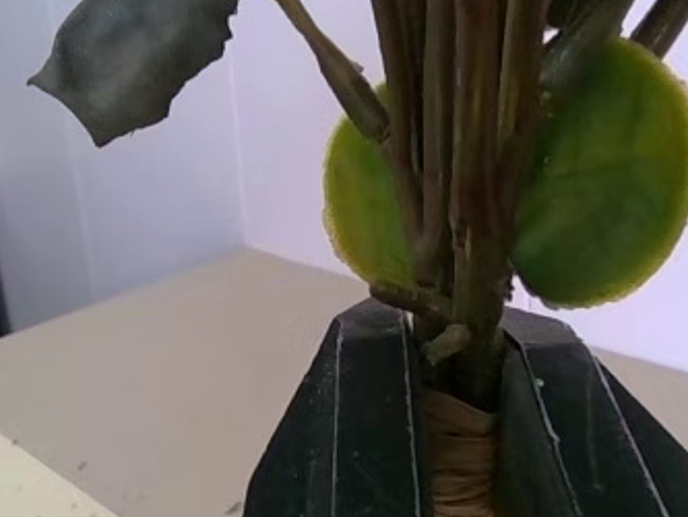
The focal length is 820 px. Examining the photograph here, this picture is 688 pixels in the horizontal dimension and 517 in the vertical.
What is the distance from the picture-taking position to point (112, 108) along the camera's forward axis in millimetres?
101

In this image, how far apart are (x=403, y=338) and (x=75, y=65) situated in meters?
0.054

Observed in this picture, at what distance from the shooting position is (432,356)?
0.287 ft

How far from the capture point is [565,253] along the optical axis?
8.6 centimetres

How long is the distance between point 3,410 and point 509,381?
648 mm

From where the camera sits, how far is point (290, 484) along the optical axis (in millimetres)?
67

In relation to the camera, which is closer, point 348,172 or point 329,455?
point 329,455

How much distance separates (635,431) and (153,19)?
0.231 feet

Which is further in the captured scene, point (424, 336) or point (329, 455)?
point (424, 336)

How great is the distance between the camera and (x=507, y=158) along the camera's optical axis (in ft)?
0.264

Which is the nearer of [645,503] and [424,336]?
[645,503]

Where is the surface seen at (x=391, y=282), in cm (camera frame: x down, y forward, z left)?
(0.3, 9.1, -0.5)

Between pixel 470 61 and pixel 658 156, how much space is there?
0.023m

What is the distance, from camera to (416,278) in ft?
0.291

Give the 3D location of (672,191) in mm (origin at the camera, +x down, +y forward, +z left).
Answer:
(-7, 82, -34)

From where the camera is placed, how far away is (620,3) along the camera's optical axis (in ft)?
0.264

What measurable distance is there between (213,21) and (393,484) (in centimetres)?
5.9

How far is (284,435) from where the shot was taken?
0.074 meters

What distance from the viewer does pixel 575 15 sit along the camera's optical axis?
0.081 m

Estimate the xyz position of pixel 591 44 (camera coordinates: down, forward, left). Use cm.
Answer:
(-2.2, 8.1, -2.5)
